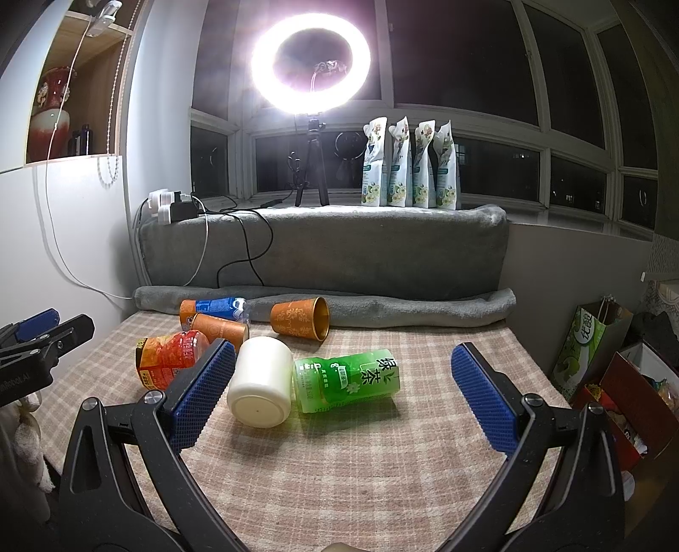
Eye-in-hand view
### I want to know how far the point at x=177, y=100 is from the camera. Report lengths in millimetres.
Looks like 605 millimetres.

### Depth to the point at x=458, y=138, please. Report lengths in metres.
1.078 metres or so.

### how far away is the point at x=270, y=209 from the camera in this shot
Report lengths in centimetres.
Its depth is about 50.9 centimetres.

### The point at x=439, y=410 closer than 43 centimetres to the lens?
Yes

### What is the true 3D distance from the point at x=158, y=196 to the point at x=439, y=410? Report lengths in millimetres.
Around 667 millimetres, point to point.

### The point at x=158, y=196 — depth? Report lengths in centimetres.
It's 47.7 centimetres away.

